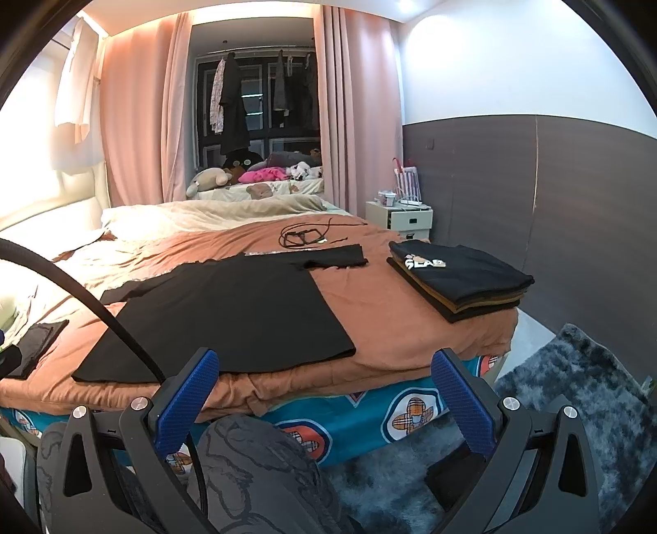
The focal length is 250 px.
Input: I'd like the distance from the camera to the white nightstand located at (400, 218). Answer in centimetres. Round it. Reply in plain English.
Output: From the lens, the white nightstand located at (400, 218) is about 180 centimetres away.
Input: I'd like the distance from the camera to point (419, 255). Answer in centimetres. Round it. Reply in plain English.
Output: From the lens, point (419, 255) is about 61 centimetres away.
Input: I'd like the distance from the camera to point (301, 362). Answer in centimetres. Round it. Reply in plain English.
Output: From the lens, point (301, 362) is about 36 centimetres away.
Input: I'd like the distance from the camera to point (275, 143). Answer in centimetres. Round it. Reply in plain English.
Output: From the lens, point (275, 143) is about 257 centimetres away.
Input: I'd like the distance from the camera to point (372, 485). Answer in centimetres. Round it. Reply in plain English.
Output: From the lens, point (372, 485) is about 45 centimetres away.
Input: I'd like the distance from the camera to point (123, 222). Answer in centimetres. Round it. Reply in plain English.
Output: From the lens, point (123, 222) is about 122 centimetres away.
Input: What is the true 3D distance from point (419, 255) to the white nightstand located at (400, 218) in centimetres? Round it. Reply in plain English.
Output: Straight-line distance, point (419, 255) to the white nightstand located at (400, 218): 129 centimetres.
